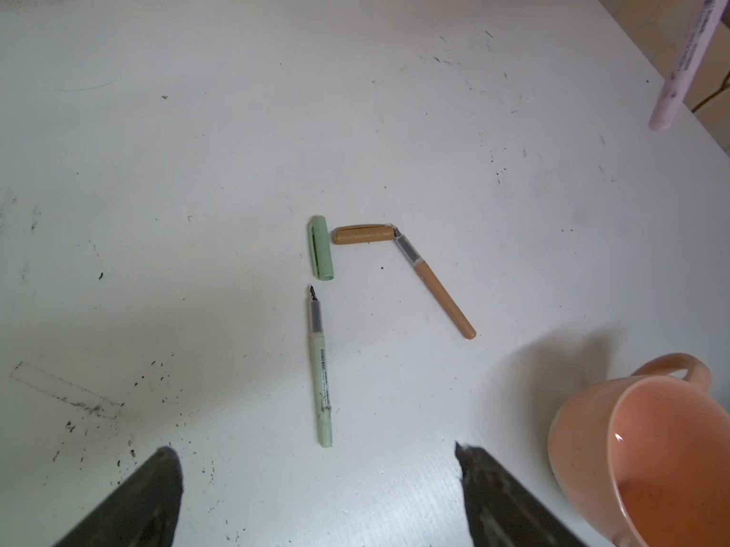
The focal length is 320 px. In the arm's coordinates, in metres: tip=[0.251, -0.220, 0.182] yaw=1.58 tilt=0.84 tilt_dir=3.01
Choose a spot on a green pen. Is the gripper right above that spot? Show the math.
Green pen: at (315, 337)
Spot straight below the gripper: (286, 436)
Gap right in the picture ~ 0.023 m
Gap up in the picture ~ 0.072 m
Picture right, in the arm's axes = (cos(yaw), sin(yaw)) = (cos(1.58), sin(1.58)) = (-0.009, 1.000)
Picture up, in the arm's axes = (-sin(yaw), cos(yaw)) = (-1.000, -0.009)
Move = gap right * picture right + gap up * picture up = 0.023 * (-0.009, 1.000) + 0.072 * (-1.000, -0.009) = (-0.072, 0.022) m
New position = tip + move = (0.251, -0.220) + (-0.072, 0.022) = (0.179, -0.198) m
Length of the move = sqrt((-0.072)**2 + 0.022**2) = 0.075 m
Lined up (within 0.02 m)? 0.075 >= 0.02, so no
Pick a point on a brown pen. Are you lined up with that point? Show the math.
Brown pen: at (420, 266)
Spot straight below the gripper: (286, 436)
Gap right in the picture ~ 0.121 m
Gap up in the picture ~ 0.137 m
Picture right, in the arm's axes = (cos(yaw), sin(yaw)) = (cos(1.58), sin(1.58)) = (-0.009, 1.000)
Picture up, in the arm's axes = (-sin(yaw), cos(yaw)) = (-1.000, -0.009)
Move = gap right * picture right + gap up * picture up = 0.121 * (-0.009, 1.000) + 0.137 * (-1.000, -0.009) = (-0.138, 0.120) m
New position = tip + move = (0.251, -0.220) + (-0.138, 0.120) = (0.113, -0.100) m
Length of the move = sqrt((-0.138)**2 + 0.120**2) = 0.183 m
Lined up (within 0.02 m)? 0.183 >= 0.02, so no
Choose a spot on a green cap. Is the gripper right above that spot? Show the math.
Green cap: at (319, 239)
Spot straight below the gripper: (286, 436)
Gap right in the picture ~ 0.024 m
Gap up in the picture ~ 0.158 m
Picture right, in the arm's axes = (cos(yaw), sin(yaw)) = (cos(1.58), sin(1.58)) = (-0.009, 1.000)
Picture up, in the arm's axes = (-sin(yaw), cos(yaw)) = (-1.000, -0.009)
Move = gap right * picture right + gap up * picture up = 0.024 * (-0.009, 1.000) + 0.158 * (-1.000, -0.009) = (-0.158, 0.023) m
New position = tip + move = (0.251, -0.220) + (-0.158, 0.023) = (0.093, -0.197) m
Length of the move = sqrt((-0.158)**2 + 0.023**2) = 0.160 m
Lined up (within 0.02 m)? 0.160 >= 0.02, so no
